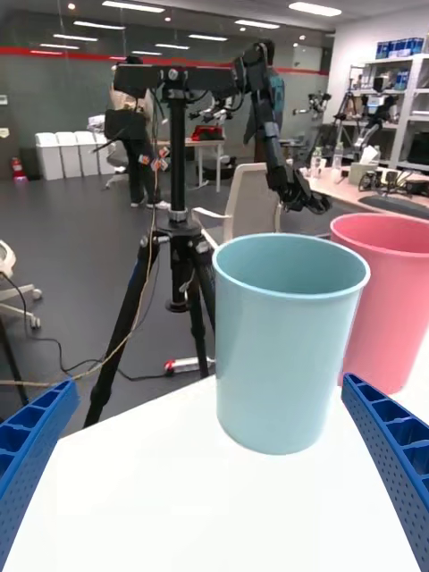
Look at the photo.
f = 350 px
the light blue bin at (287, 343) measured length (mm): 267
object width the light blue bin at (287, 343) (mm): 142
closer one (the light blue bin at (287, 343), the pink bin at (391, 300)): light blue bin
